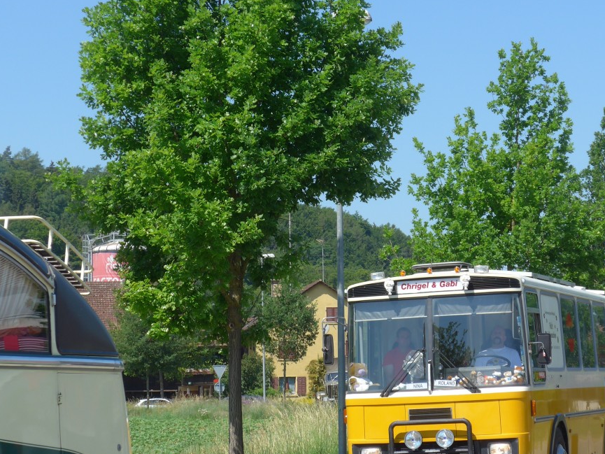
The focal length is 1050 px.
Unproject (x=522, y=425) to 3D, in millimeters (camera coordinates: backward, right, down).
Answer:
(-13145, 2773, 2500)

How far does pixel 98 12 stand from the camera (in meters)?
16.4

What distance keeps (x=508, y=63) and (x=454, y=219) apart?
4871 mm

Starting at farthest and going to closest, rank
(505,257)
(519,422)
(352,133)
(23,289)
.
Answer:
1. (505,257)
2. (352,133)
3. (519,422)
4. (23,289)

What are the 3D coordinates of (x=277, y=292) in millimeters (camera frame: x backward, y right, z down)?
(-24578, -588, 1537)

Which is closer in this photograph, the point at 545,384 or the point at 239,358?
the point at 545,384

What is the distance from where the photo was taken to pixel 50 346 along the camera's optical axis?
26.3 feet

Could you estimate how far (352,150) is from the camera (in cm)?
1582

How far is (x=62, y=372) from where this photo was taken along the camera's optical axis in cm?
811

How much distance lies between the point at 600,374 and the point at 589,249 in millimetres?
11459

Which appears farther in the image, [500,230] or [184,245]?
[500,230]

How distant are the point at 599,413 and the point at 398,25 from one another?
7.16 m

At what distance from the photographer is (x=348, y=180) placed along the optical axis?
1627cm

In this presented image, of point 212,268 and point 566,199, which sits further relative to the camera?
point 566,199

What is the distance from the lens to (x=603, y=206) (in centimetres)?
2906

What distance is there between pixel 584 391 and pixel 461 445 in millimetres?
3810

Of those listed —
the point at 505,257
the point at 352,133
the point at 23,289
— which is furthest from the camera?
the point at 505,257

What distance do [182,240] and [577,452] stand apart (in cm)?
671

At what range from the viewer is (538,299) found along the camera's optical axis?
14444 mm

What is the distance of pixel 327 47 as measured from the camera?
643 inches

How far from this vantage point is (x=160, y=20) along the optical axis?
1622 centimetres

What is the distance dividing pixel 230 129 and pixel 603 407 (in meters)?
7.90

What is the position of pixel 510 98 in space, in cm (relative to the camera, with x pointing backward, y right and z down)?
(-2929, 582, -359)
